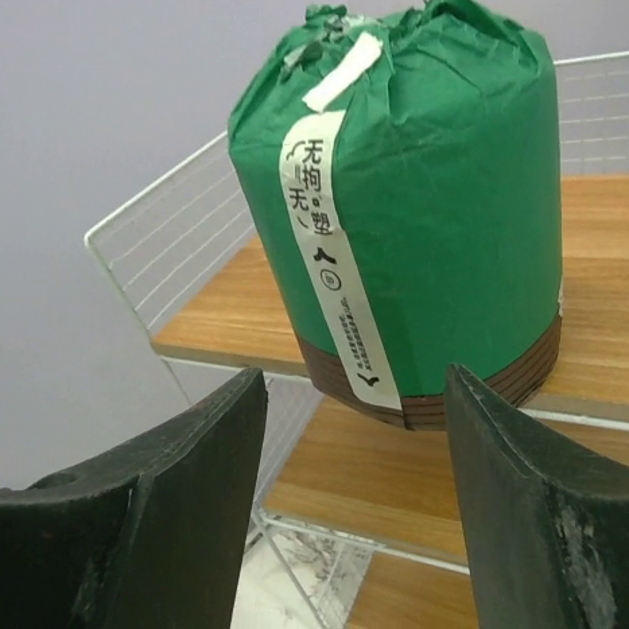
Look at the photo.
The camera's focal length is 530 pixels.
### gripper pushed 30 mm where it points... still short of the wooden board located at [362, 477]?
yep

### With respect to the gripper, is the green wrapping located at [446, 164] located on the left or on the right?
right

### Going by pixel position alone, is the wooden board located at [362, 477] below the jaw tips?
yep

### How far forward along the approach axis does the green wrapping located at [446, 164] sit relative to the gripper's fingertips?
3.4 cm

